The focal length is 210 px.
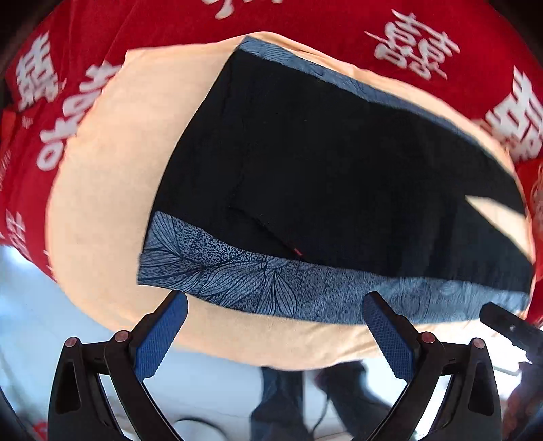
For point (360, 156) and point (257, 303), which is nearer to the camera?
point (257, 303)

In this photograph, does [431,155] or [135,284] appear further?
[431,155]

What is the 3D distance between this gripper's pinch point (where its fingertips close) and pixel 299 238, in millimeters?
63

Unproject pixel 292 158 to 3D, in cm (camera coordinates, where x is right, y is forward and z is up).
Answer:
(2.0, 20.2, 7.3)

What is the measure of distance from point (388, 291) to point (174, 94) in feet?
1.207

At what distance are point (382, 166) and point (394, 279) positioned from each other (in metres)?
0.135

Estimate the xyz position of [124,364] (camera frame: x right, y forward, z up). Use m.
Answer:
(-0.052, 0.048, -0.047)

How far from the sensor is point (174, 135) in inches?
8.34

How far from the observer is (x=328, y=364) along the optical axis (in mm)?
209

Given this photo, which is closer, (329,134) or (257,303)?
(257,303)

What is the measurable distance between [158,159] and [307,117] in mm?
182

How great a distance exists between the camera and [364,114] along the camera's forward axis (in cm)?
23.7

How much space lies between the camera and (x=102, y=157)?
19.8 cm

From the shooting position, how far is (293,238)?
181mm

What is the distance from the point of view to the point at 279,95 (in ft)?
0.719

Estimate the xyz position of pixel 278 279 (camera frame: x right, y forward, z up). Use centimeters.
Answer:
(0.6, 17.1, -4.1)

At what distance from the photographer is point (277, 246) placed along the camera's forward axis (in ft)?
0.586

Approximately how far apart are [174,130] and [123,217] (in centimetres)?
12.0

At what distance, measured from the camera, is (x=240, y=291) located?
0.161 m

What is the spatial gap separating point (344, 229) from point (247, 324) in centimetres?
13.3

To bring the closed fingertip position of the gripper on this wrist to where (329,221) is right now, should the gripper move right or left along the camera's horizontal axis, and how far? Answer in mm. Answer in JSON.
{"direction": "right", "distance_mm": 54}

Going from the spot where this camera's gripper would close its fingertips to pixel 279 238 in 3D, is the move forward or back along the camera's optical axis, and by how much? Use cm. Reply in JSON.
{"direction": "forward", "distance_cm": 4.8}

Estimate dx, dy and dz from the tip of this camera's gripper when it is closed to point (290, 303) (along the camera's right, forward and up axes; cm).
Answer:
(1.6, 3.9, -2.7)

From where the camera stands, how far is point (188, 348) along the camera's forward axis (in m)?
0.194

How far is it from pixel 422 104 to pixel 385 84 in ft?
0.283
